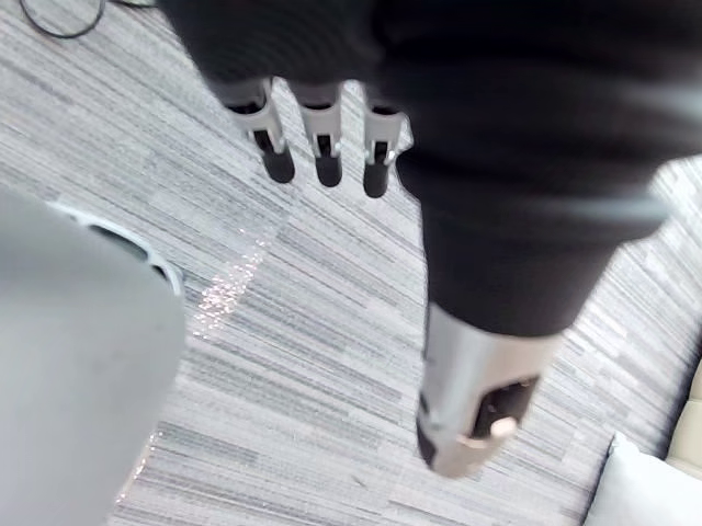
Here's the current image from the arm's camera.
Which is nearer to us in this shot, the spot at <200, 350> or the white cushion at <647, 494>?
spot at <200, 350>
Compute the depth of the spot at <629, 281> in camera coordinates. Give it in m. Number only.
0.841
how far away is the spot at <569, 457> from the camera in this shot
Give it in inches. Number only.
31.5
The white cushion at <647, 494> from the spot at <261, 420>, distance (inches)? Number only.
39.2
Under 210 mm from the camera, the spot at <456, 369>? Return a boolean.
true
